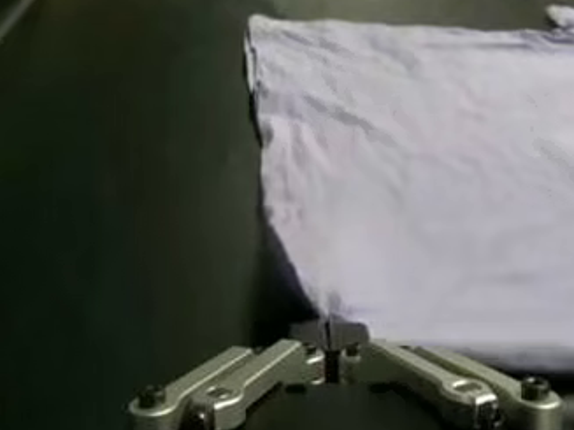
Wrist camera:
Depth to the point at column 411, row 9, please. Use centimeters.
61.5 centimeters
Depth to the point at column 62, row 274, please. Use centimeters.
29.0 centimeters
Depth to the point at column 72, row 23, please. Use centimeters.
52.8 centimeters
